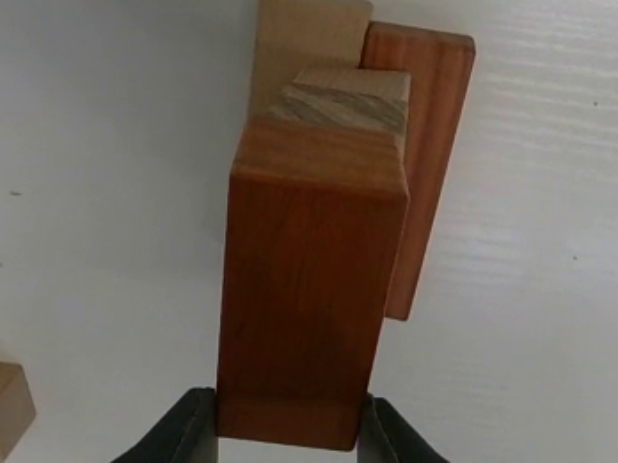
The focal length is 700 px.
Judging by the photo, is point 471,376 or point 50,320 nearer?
point 471,376

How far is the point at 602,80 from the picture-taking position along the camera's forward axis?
20.2 centimetres

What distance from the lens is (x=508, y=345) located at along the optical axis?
0.245 meters

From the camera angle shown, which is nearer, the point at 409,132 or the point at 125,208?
the point at 409,132

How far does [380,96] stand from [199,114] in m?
0.077

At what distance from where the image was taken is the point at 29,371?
290 millimetres

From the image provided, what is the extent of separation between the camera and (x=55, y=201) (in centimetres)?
24.9

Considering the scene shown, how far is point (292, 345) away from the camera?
12.6 centimetres

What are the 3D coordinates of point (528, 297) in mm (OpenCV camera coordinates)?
(74, 22, 235)

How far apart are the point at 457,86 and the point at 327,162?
3.51 inches

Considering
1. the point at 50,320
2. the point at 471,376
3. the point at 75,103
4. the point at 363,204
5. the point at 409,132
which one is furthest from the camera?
the point at 50,320

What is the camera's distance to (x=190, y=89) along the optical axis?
0.223 meters

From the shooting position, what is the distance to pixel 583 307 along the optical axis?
23.4 cm

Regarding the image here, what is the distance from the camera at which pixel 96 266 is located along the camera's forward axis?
0.850ft

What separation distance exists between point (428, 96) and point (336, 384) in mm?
98

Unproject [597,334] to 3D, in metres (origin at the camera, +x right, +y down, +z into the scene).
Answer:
(0.099, 0.035, 0.238)

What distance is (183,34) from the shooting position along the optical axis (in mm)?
215

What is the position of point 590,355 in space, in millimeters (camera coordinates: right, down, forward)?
(98, 43, 242)

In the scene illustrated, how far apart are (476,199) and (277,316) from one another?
0.388ft

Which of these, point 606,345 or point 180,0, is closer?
point 180,0

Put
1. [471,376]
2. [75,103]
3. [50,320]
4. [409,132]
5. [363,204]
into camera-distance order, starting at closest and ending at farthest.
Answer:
[363,204]
[409,132]
[75,103]
[471,376]
[50,320]

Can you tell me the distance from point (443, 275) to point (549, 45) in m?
0.079

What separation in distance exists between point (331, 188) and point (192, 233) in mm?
141
